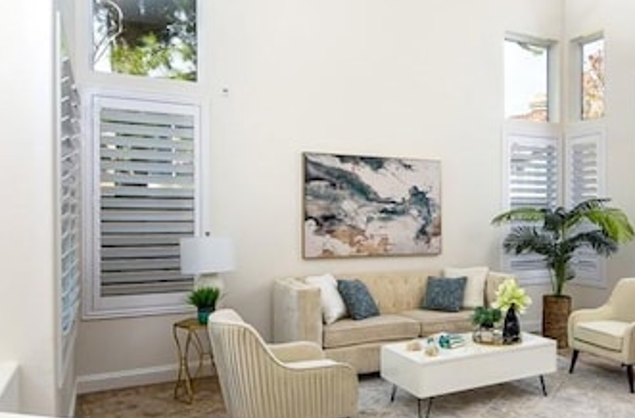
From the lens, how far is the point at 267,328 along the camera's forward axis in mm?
5732

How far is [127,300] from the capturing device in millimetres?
5335

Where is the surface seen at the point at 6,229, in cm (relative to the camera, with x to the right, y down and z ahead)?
(-147, 10, 308)

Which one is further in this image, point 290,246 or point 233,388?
point 290,246

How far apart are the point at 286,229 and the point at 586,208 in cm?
329

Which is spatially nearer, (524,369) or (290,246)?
(524,369)

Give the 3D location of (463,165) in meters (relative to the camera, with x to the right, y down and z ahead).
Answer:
(1.73, -0.51, 6.54)

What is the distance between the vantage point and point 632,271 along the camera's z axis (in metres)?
6.05

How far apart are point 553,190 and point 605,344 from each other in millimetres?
2920

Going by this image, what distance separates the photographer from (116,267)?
5316mm

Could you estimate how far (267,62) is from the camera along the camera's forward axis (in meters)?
5.78

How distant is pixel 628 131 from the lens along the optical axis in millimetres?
6155

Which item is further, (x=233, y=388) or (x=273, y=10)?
(x=273, y=10)

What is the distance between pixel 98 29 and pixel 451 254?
13.5 feet

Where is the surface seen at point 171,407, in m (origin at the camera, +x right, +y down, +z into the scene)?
(-1.08, 1.54, 4.65)

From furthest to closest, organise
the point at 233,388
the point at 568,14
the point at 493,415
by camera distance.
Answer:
the point at 568,14 > the point at 493,415 > the point at 233,388

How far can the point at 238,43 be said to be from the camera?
570 cm

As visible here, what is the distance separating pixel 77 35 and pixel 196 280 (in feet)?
7.48

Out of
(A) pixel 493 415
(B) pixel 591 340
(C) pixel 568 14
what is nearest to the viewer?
(A) pixel 493 415

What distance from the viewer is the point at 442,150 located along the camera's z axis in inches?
254

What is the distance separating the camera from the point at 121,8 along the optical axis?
217 inches

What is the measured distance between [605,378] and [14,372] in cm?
441

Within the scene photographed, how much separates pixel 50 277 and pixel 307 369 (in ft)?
4.61
